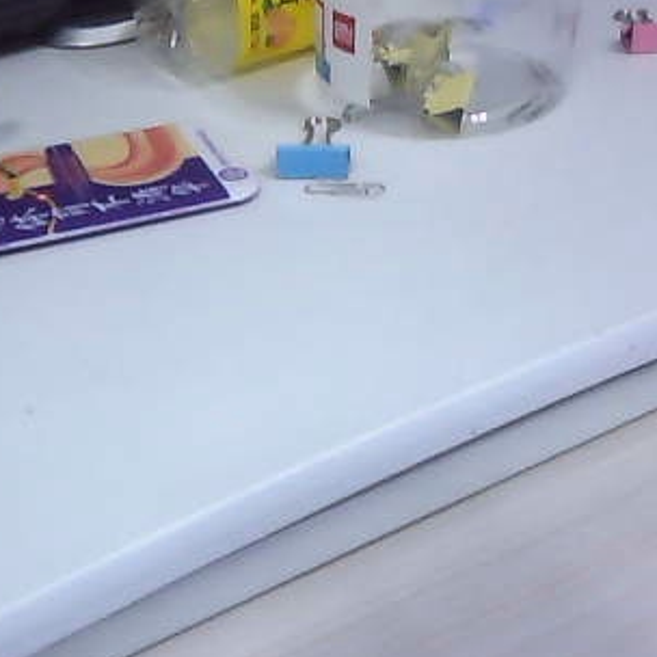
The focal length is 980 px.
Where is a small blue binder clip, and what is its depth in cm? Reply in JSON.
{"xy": [307, 161], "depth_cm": 34.6}
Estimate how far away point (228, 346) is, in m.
0.276
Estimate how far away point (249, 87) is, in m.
0.421
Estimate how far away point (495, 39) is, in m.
0.348
